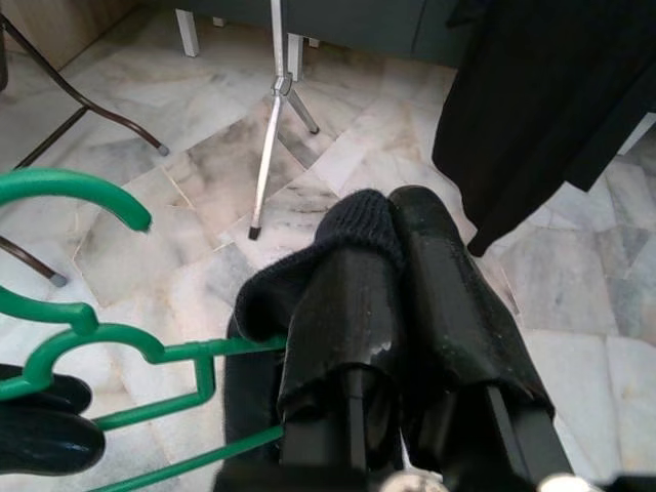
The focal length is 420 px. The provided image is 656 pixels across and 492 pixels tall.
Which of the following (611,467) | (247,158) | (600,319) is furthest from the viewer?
(247,158)

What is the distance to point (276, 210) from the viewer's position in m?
1.103

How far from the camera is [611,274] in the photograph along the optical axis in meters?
1.071

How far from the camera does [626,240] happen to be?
1.139 meters

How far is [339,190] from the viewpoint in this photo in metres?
1.165

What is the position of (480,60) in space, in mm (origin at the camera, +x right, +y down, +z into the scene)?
(316, -375, 857)

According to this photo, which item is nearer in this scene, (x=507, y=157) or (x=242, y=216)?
(x=507, y=157)

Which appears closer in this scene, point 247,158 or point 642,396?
point 642,396

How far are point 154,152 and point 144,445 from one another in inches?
30.77

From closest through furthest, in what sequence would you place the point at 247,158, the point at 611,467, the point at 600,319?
1. the point at 611,467
2. the point at 600,319
3. the point at 247,158

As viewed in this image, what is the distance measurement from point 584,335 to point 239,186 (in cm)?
94.7

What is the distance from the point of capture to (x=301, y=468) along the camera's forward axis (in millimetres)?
55

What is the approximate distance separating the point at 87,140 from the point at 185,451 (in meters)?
0.916

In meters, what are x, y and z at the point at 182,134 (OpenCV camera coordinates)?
(-0.441, -0.319, 1.238)

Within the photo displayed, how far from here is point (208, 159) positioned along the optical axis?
1.187 meters

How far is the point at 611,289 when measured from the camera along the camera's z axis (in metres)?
1.045

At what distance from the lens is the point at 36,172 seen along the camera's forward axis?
0.245 ft

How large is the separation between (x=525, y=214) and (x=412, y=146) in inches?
20.18

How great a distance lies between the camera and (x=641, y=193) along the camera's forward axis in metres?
1.251

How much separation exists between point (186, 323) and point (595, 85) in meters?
0.880

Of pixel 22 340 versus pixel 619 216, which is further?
pixel 619 216

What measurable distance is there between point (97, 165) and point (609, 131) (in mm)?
1190

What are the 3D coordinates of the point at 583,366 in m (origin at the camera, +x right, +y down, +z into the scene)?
(0.575, 0.285, 0.924)
